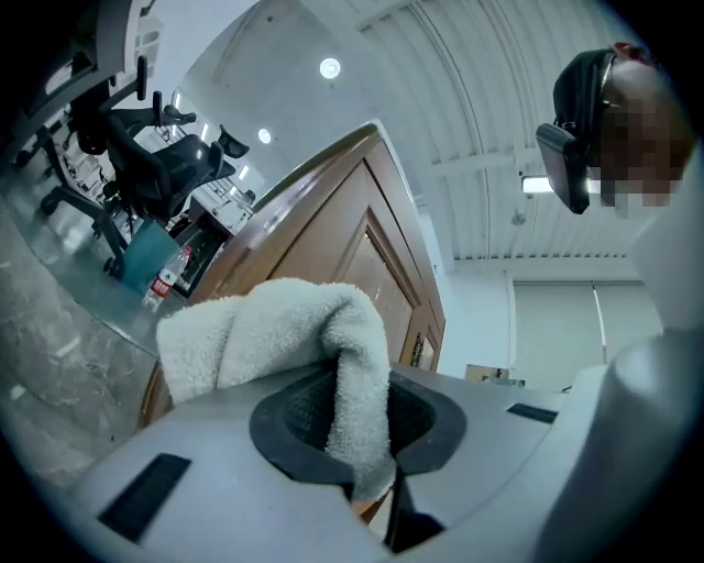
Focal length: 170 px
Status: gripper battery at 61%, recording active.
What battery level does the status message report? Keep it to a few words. 61% battery
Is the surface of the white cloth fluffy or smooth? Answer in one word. Fluffy
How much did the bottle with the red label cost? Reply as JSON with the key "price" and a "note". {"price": null, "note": "The photo doesn't show what the bottle cost, so I can't tell."}
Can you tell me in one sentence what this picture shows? A wide-angle view shows a gripper with a white towel in its jaws, in front of brown wooden panelling in a bright room with black office chairs and a person whose face is blurred.
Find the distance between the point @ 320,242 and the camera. 115 mm
